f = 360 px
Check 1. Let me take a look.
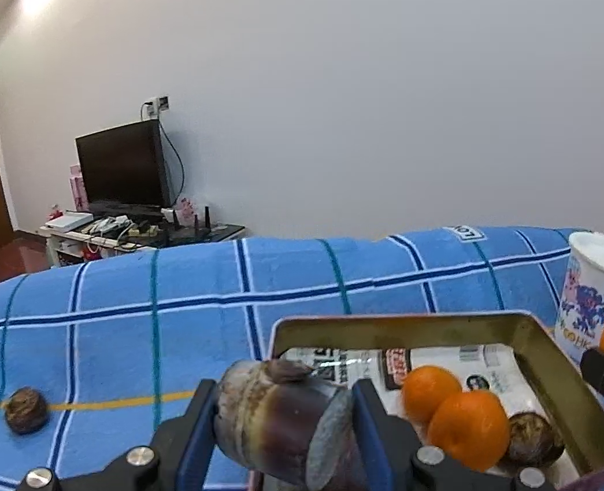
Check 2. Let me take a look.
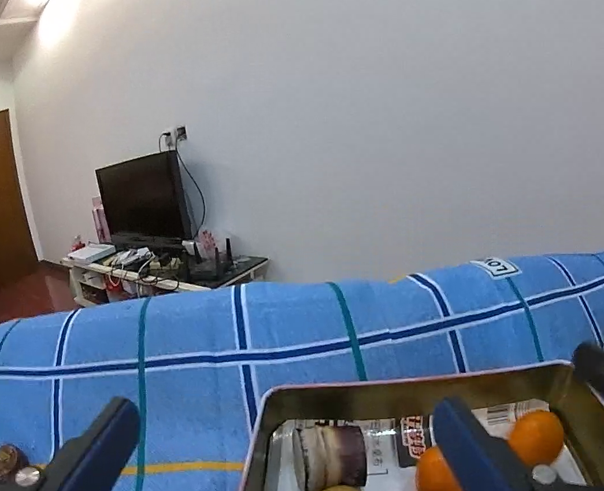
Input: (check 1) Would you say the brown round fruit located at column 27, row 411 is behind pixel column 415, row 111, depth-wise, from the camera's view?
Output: no
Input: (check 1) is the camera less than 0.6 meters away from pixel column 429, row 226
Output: no
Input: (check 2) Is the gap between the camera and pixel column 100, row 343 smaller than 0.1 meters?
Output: no
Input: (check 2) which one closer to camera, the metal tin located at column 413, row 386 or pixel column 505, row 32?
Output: the metal tin located at column 413, row 386
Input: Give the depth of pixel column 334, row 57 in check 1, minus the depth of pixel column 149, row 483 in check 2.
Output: 1.01 meters
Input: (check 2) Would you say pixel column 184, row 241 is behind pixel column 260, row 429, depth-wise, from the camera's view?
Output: yes
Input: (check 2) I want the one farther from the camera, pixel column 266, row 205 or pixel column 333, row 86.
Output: pixel column 266, row 205
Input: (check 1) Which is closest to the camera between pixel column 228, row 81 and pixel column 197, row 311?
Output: pixel column 197, row 311
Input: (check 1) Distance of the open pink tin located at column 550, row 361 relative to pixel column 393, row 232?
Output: 1.12 meters
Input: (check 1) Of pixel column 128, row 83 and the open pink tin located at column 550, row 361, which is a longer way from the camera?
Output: pixel column 128, row 83
